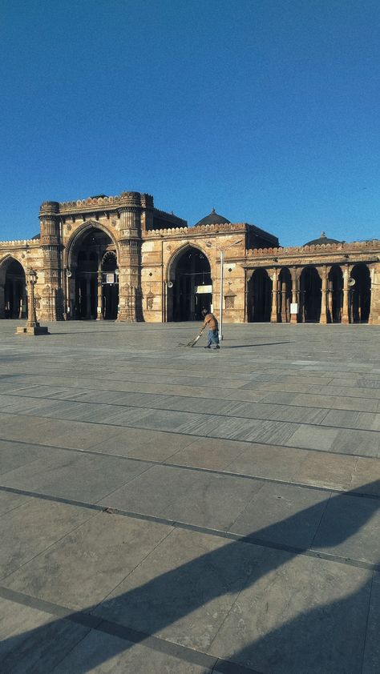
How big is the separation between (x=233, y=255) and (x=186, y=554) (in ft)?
129

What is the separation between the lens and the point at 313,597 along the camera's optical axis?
2.52 m

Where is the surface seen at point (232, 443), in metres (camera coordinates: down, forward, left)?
(1.24, 5.33, -0.50)

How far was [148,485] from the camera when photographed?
4094 millimetres

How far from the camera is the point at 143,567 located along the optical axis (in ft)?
9.28

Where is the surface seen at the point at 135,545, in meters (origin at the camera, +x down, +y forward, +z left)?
(1.40, 3.08, 0.36)

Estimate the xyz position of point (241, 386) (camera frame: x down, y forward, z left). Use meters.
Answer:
(0.98, 9.13, -1.03)

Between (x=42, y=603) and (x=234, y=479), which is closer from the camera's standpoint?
(x=42, y=603)

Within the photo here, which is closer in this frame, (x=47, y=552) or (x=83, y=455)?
(x=47, y=552)

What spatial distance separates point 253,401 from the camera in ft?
25.3

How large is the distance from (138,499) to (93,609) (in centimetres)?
137

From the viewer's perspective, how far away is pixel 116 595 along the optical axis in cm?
256

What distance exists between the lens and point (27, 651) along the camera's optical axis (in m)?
2.17

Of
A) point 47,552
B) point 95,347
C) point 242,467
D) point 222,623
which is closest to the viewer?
point 222,623

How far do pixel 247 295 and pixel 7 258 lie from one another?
27.4m

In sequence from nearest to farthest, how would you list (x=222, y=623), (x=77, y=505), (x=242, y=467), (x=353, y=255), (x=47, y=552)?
(x=222, y=623) < (x=47, y=552) < (x=77, y=505) < (x=242, y=467) < (x=353, y=255)

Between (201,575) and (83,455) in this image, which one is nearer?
(201,575)

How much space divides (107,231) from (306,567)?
44779mm

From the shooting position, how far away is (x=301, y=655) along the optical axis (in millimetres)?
2127

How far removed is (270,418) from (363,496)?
2.70 m

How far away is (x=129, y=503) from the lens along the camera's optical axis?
3.71 m

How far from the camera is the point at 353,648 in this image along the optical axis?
2158mm

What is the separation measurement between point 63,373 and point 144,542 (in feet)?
26.9
